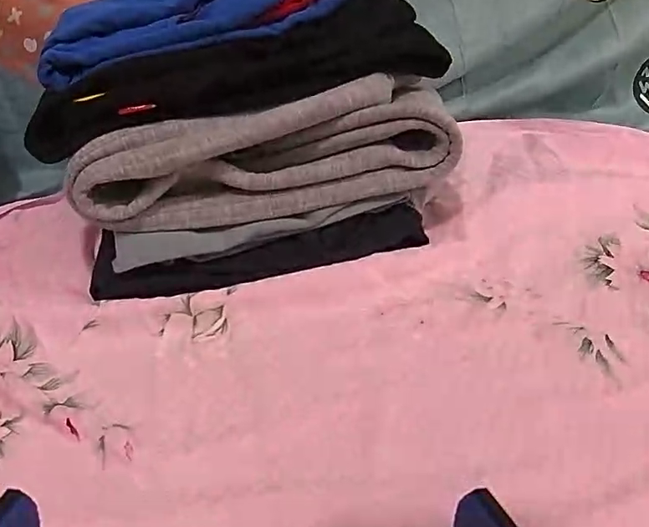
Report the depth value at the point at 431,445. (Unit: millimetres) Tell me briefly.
Estimated at 220 mm.
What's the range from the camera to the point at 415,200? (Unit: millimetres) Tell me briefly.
The depth is 347 mm.
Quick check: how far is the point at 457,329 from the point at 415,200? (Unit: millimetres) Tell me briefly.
It's about 100 mm.
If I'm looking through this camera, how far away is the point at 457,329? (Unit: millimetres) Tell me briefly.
Somewhere near 288 mm.
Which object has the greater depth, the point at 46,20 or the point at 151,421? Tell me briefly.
The point at 46,20 is further away.
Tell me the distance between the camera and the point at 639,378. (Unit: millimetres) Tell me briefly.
Close to 242 mm.
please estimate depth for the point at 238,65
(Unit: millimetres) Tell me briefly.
Looks like 285 mm.
